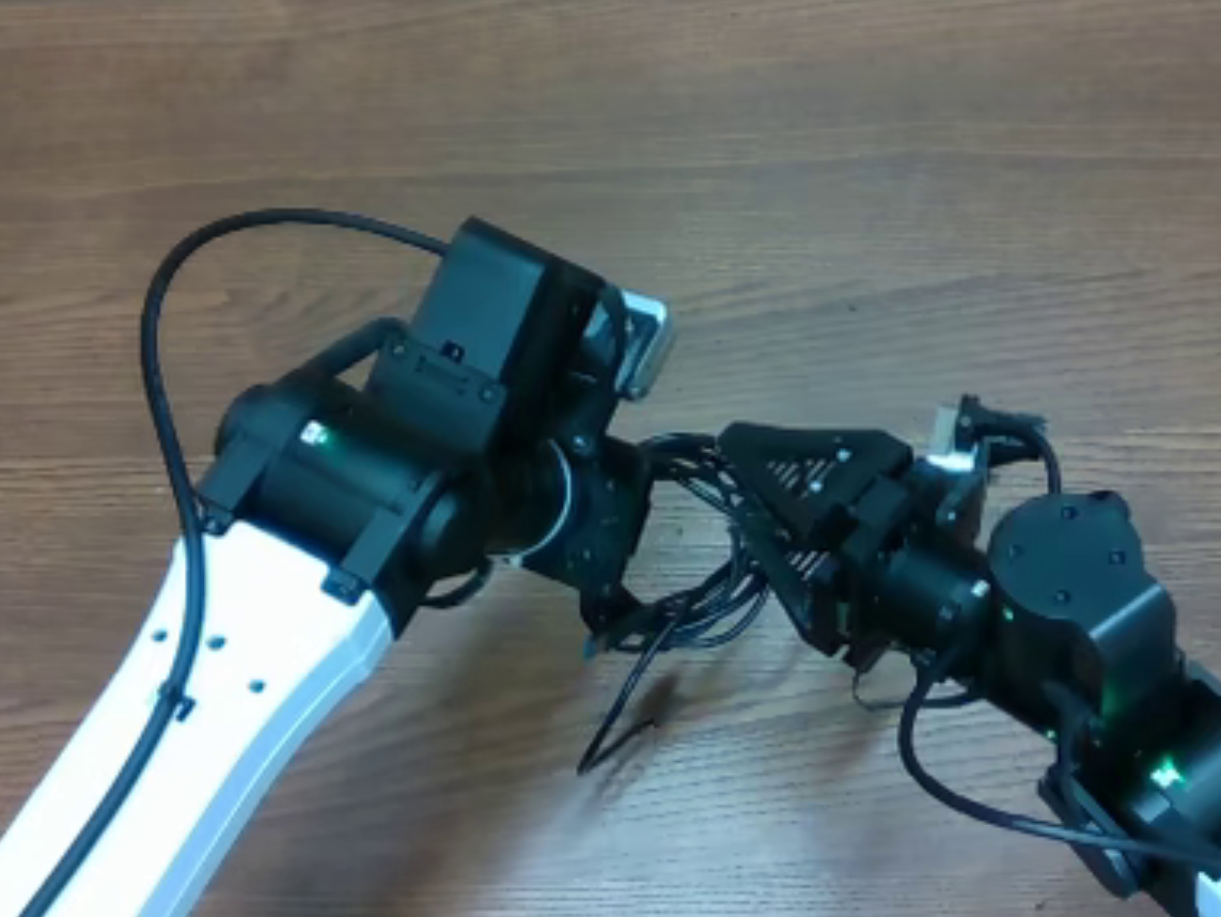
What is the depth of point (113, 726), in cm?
42.7
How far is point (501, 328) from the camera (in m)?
0.510
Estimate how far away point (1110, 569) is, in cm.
54.7
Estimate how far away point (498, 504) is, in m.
0.507
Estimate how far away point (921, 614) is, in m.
0.638
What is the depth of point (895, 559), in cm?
64.8
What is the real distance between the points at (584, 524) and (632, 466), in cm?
3.3
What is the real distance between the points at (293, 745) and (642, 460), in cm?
21.1
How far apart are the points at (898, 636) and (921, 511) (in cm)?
5.7
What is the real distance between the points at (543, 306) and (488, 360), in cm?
3.1
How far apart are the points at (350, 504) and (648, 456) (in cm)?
18.8
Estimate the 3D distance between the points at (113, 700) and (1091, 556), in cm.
34.8
